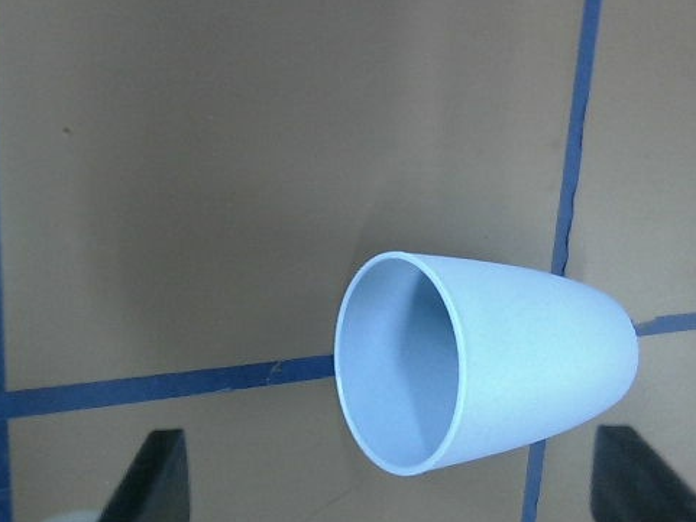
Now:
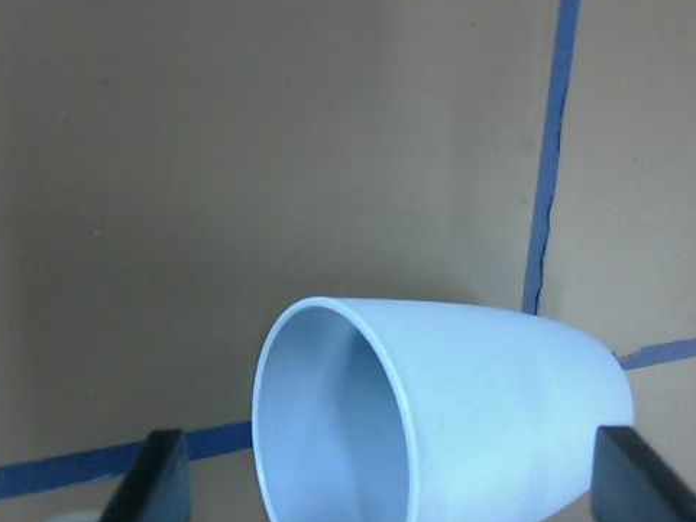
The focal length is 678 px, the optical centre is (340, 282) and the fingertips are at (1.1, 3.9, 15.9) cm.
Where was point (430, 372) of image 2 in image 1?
[480, 309]
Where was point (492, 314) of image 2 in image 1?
[529, 273]
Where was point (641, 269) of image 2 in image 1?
[655, 250]
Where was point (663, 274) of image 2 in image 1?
[674, 254]
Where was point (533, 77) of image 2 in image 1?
[559, 89]
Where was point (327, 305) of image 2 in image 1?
[401, 257]
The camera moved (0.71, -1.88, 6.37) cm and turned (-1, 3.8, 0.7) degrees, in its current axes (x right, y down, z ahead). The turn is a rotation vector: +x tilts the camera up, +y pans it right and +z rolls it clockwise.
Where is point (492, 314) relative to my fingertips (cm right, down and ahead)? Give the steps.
Match in image 1: (529, 273)
Lens distortion: small
With the camera's turn undone = (529, 273) rotated by (1, -3.8, -0.7) degrees = (481, 259)
Shift in y = 259 - 314 = -55 px
Pixels from centre = 259 - 282 = -23 px
Depth = (focal length * move down - pixels from centre * move ahead) / shift = (678 * (-1.88) - (-23) * 6.37) / (-55) = (-1274.64 - (-146.51)) / (-55) = -1128.13 / (-55) = 20.5 cm
Right of the camera = (x - centre x) * depth / focal length = (492 - 340) * 20.5 / 678 = 4.6 cm
Down from the camera = (y - centre y) * depth / focal length = (314 - 282) * 20.5 / 678 = 1.0 cm
Offset = (right, down, depth) - fingertips = (4.6, 1.0, 20.5) - (1.1, 3.9, 15.9) = (3.5, -2.9, 4.6) cm
Between the fingers? no
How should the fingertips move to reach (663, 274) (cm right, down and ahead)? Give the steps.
Match in image 1: (674, 254)
Lens distortion: small
With the camera's turn undone = (674, 254) rotated by (1, -3.8, -0.7) degrees = (620, 239)
Shift in x = 620 - 663 = -43 px
Pixels from centre = 620 - 340 = 280 px
Depth = (focal length * move right - pixels from centre * move ahead) / shift = (678 * 0.71 - 280 * 6.37) / (-43) = (481.38 - 1783.6) / (-43) = -1302.22 / (-43) = 30.3 cm
Right of the camera = (x - centre x) * depth / focal length = (663 - 340) * 30.3 / 678 = 14.4 cm
Down from the camera = (y - centre y) * depth / focal length = (274 - 282) * 30.3 / 678 = -0.4 cm
Offset = (right, down, depth) - fingertips = (14.4, -0.4, 30.3) - (1.1, 3.9, 15.9) = (13.3, -4.3, 14.4) cm
Between the fingers? no
